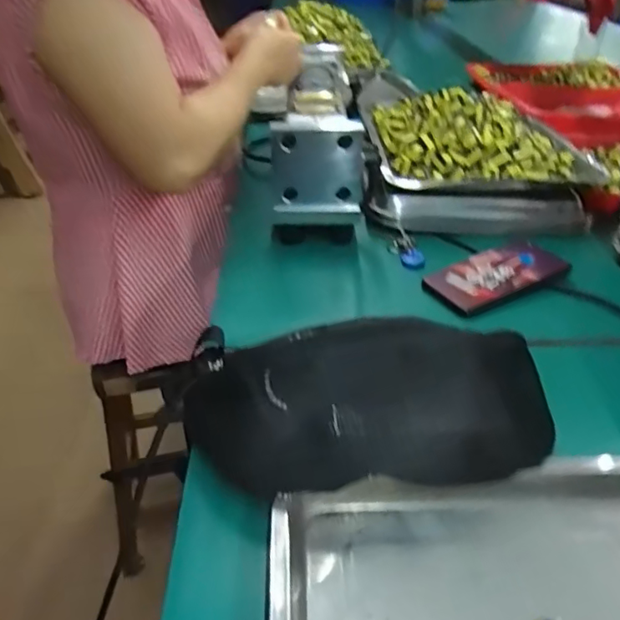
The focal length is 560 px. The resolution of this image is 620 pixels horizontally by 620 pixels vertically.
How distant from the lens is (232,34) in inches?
35.93

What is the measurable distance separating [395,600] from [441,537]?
0.05 m

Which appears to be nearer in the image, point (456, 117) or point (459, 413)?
point (459, 413)

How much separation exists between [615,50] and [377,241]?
1.39 metres

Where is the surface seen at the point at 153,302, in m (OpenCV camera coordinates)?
(-0.226, -0.011, 0.814)

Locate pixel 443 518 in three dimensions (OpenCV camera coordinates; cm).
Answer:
(8.6, 13.5, 36.4)

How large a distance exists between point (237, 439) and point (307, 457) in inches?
2.18

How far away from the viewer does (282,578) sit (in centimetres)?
31.7

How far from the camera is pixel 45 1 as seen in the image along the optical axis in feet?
2.04

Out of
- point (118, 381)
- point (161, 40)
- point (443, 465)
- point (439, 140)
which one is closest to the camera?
point (443, 465)

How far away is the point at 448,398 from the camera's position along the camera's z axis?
389mm

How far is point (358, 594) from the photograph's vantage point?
0.33 metres

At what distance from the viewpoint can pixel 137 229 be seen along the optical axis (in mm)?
766

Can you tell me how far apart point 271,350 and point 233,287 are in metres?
0.37

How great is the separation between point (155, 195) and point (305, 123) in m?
0.22

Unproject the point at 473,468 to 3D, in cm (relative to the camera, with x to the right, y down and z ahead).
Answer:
(10.8, 10.4, 37.2)

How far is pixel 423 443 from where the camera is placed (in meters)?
0.38

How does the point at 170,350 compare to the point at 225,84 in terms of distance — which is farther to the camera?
the point at 170,350

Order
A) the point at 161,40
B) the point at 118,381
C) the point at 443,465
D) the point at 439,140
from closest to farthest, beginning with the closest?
the point at 443,465 < the point at 161,40 < the point at 439,140 < the point at 118,381

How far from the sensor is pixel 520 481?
0.37 metres

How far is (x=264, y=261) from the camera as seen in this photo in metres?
0.73

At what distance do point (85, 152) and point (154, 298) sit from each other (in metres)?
0.22

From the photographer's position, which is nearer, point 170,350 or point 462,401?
point 462,401
